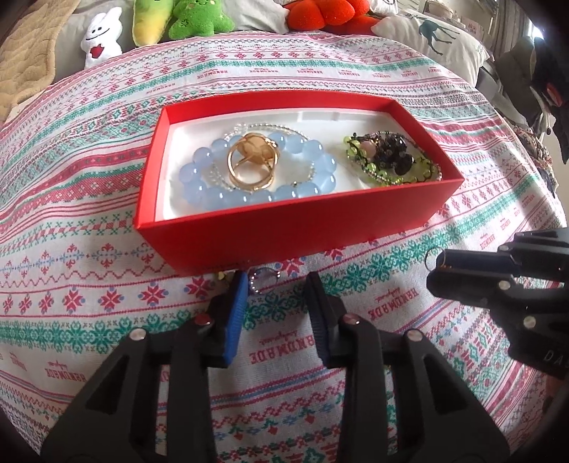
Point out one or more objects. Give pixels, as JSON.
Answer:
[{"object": "small beaded ring", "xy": [261, 281]}]

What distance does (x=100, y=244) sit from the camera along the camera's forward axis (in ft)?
0.369

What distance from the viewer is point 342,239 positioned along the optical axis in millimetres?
121

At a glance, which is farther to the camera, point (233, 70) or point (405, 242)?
point (233, 70)

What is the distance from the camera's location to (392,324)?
0.344 ft

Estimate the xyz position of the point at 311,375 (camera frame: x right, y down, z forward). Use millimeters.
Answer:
(18, 77, 91)

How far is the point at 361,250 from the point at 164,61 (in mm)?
364

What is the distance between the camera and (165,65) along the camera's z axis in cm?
23.2

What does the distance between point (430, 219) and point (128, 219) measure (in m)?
0.233

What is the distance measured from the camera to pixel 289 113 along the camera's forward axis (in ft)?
0.447

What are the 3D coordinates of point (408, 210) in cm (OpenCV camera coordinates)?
(7.8, -0.9, 11.1)

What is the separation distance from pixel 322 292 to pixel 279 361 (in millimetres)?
42

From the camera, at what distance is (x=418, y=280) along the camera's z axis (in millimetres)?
119

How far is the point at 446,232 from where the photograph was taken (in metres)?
0.142

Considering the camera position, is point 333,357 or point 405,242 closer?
point 333,357

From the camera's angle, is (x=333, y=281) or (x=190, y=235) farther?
(x=333, y=281)

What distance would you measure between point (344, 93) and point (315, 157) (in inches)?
2.73

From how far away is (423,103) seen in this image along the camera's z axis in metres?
0.273
